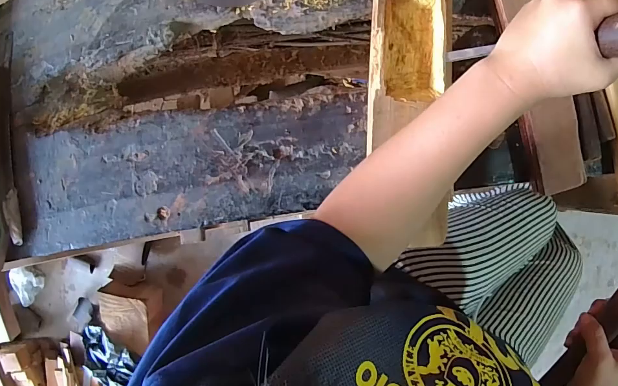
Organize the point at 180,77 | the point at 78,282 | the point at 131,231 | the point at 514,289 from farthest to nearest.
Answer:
the point at 78,282 > the point at 180,77 > the point at 514,289 > the point at 131,231

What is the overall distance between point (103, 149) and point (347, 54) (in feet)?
1.342

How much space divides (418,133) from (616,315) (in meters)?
0.261

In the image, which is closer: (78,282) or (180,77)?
(180,77)

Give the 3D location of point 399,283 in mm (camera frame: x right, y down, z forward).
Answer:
(102, 103, 437)

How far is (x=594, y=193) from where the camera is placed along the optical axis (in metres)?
0.691

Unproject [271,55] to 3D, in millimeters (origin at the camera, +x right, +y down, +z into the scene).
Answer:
(-72, -224, 630)

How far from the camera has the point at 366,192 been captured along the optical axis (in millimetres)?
308

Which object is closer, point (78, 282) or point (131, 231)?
point (131, 231)

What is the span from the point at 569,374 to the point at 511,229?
0.891ft

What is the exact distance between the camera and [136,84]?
60.0 centimetres

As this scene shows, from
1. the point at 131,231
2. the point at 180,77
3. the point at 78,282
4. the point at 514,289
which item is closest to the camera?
the point at 131,231

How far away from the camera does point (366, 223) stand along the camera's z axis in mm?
312

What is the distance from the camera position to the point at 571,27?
8.33 inches

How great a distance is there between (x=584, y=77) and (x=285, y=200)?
330mm

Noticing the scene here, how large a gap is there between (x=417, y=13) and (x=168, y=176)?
0.341 m

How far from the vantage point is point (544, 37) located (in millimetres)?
227

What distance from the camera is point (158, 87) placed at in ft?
2.036

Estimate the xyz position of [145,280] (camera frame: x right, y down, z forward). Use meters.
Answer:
(-0.531, 0.251, 1.159)

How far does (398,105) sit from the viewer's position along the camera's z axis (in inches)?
15.66

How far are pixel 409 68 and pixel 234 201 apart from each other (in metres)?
0.247

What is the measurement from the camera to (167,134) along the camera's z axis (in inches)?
17.80
